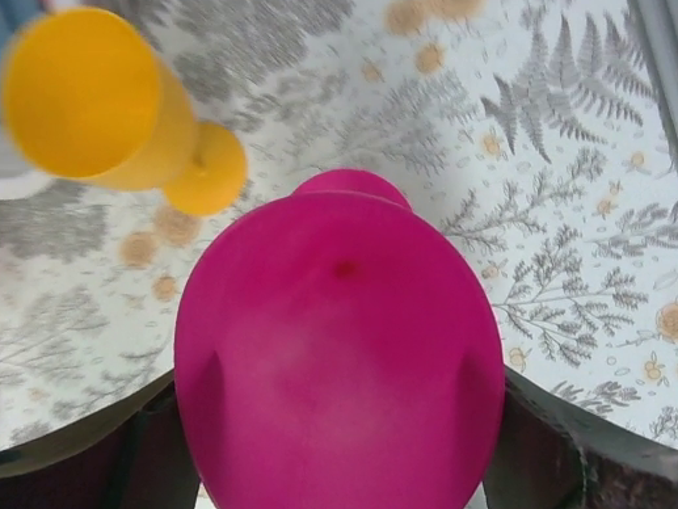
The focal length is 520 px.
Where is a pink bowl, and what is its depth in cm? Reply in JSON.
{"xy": [341, 353], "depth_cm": 14.1}
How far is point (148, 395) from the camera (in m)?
0.103
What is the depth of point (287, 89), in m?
0.404
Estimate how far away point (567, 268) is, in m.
0.385
